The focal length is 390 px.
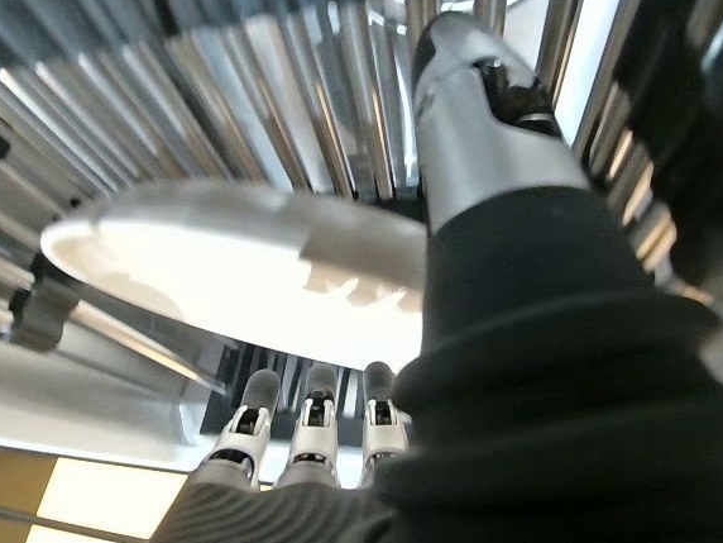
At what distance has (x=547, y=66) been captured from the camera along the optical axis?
3.74 inches

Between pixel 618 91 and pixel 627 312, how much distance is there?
0.072 m

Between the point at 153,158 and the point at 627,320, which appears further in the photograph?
the point at 153,158

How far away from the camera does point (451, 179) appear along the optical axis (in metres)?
0.067

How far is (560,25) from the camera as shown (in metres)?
0.087

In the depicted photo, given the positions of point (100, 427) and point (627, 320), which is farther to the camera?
point (100, 427)

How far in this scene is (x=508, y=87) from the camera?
72 millimetres

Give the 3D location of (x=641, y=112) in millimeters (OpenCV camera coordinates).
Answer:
(61, -35, 88)

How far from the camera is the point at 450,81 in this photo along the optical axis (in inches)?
3.03

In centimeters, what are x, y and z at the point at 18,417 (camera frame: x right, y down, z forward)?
(-16.3, 6.9, 17.4)

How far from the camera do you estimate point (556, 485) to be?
42mm

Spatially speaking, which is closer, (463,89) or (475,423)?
(475,423)

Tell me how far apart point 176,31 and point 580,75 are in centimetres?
10.0

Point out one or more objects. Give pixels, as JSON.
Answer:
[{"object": "plate", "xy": [226, 272]}]

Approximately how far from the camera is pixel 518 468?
0.141 feet

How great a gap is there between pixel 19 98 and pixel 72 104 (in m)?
0.019

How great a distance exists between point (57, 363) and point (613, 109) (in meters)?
0.254

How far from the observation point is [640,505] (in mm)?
41
